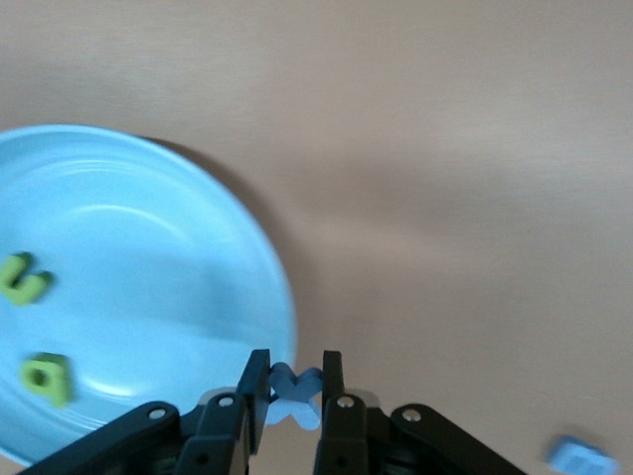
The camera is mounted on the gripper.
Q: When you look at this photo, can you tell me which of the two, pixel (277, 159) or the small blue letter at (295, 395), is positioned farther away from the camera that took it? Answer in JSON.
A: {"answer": "pixel (277, 159)"}
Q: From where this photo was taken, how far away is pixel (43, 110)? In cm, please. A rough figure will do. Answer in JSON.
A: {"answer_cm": 19}
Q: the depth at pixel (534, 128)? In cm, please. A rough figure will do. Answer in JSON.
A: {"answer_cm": 20}
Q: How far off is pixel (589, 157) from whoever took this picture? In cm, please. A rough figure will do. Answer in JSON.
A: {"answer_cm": 20}
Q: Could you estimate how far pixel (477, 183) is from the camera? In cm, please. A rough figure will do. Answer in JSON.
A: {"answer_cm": 20}
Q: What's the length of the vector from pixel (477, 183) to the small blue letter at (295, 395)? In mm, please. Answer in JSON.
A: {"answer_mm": 142}
